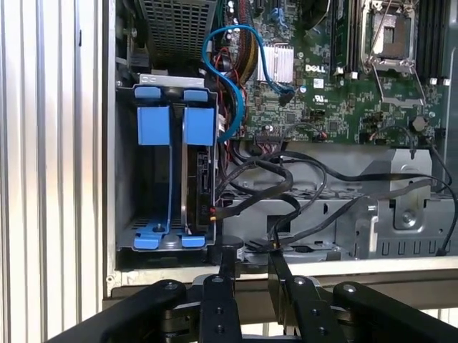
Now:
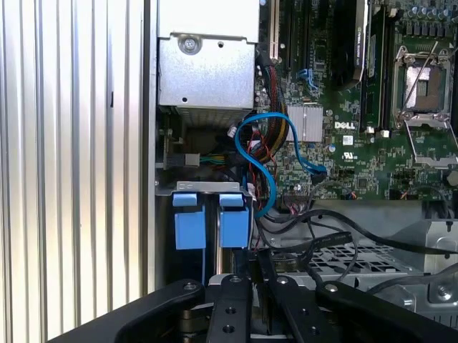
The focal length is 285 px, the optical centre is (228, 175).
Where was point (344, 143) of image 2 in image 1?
[315, 86]
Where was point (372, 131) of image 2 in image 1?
[341, 71]
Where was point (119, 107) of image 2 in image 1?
[88, 44]
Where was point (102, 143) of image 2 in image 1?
[70, 81]
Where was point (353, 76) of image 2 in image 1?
[320, 7]
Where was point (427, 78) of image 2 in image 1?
[393, 25]
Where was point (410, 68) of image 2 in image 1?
[377, 14]
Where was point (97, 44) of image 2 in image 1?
out of view
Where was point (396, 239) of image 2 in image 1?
[363, 173]
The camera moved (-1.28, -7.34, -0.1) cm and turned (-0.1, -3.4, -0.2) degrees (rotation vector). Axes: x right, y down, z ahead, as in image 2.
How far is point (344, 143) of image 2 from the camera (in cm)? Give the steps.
Same point in image 1: (315, 86)
Lens distortion: small
Corrected for the turn = (315, 86) rotated by (0.1, 3.4, 0.2) degrees = (334, 84)
Parallax in y = 84 - 143 = -59 px
Pixels from centre = 84 - 175 = -91 px
Depth = (focal length * move down - pixels from centre * move ahead) / parallax = (285 * (-7.34) - (-91) * (-0.1)) / (-59) = (-2091.9 - 9.1) / (-59) = -2101 / (-59) = 35.6 cm
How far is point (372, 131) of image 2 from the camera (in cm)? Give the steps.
Same point in image 1: (341, 71)
Lens distortion: small
Corrected for the turn = (341, 71) rotated by (0.1, 3.4, 0.2) degrees = (362, 68)
Parallax in y = 68 - 131 = -63 px
Pixels from centre = 68 - 175 = -107 px
Depth = (focal length * move down - pixels from centre * move ahead) / parallax = (285 * (-7.34) - (-107) * (-0.1)) / (-63) = (-2091.9 - 10.7) / (-63) = -2102.6 / (-63) = 33.4 cm
